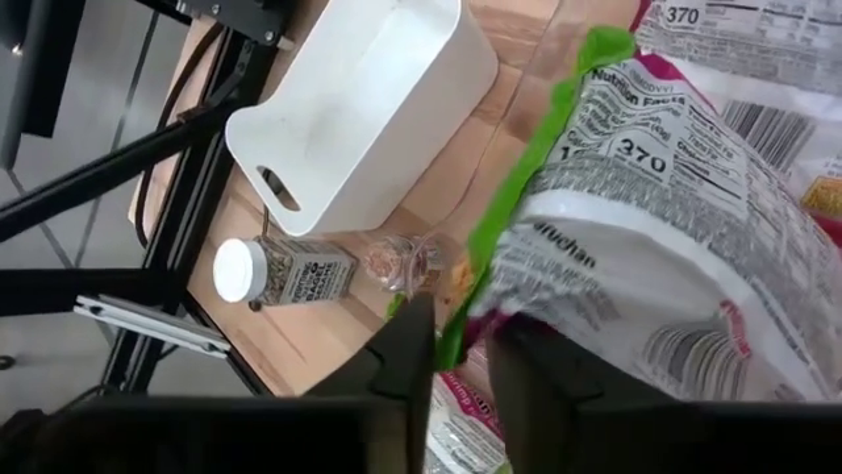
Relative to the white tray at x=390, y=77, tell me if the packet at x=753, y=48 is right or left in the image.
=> Right
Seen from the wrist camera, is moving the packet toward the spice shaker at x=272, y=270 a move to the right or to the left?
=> Left
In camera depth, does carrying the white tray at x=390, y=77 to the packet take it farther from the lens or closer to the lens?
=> Closer
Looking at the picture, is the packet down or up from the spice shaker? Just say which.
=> Up
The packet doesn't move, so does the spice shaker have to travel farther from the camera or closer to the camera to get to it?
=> Closer
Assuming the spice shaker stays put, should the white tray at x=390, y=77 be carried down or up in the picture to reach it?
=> Down
